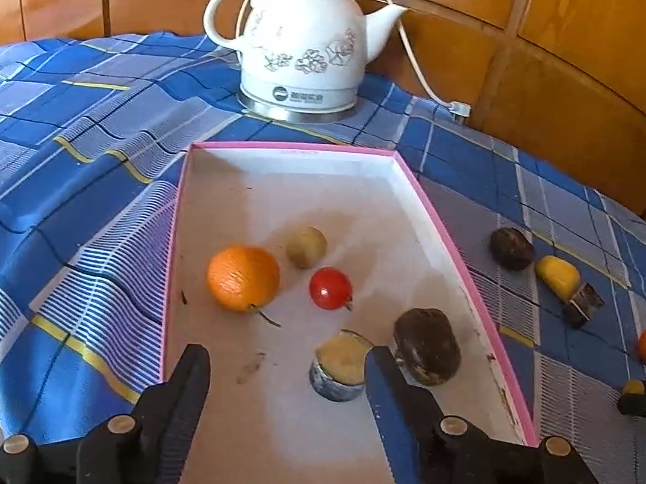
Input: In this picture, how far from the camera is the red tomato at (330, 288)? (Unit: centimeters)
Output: 21.4 centimetres.
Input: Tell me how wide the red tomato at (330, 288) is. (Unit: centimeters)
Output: 2.5 centimetres.
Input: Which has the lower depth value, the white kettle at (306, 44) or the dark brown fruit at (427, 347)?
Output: The dark brown fruit.
